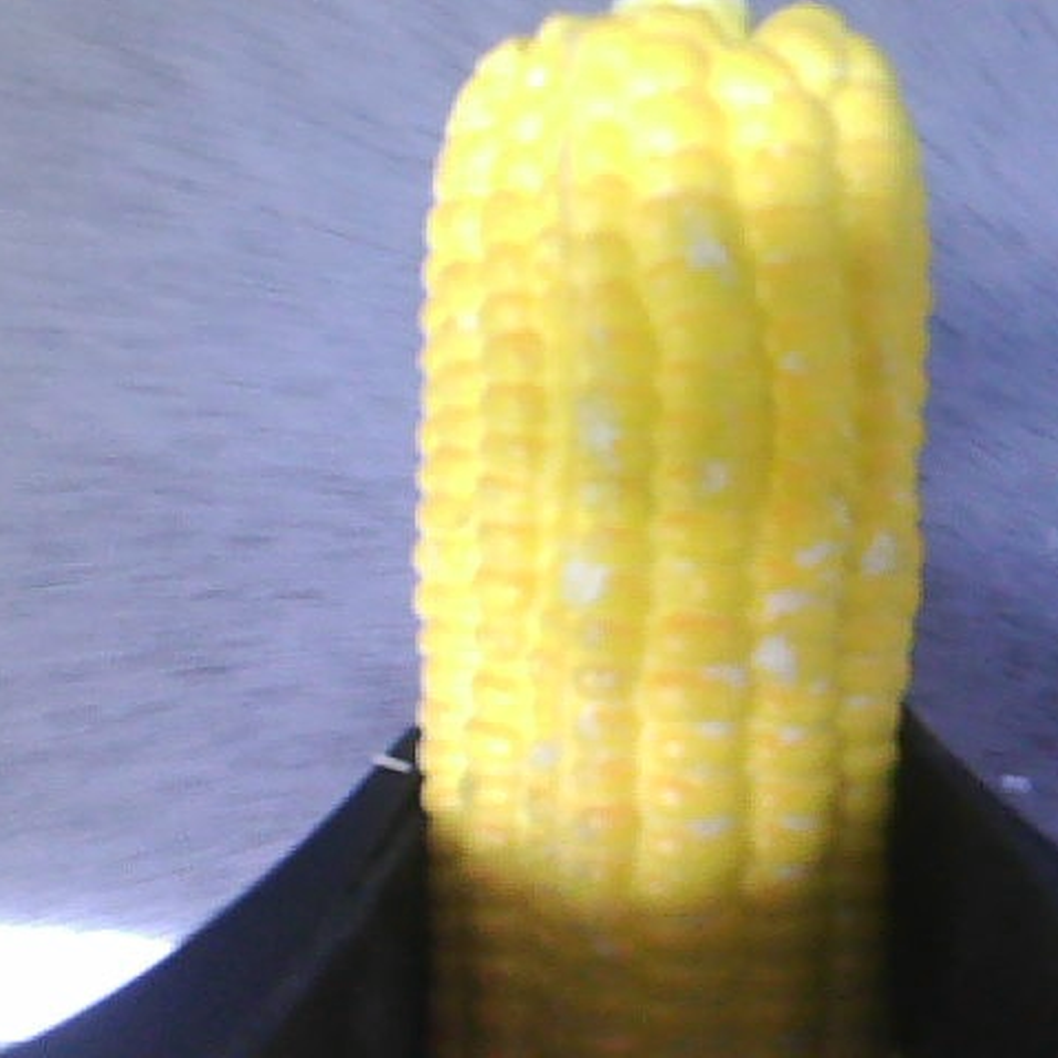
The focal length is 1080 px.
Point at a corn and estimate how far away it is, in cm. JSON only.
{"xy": [676, 272], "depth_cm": 9.2}
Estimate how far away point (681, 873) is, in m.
0.09
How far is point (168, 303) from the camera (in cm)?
23.2
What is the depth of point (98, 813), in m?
0.21
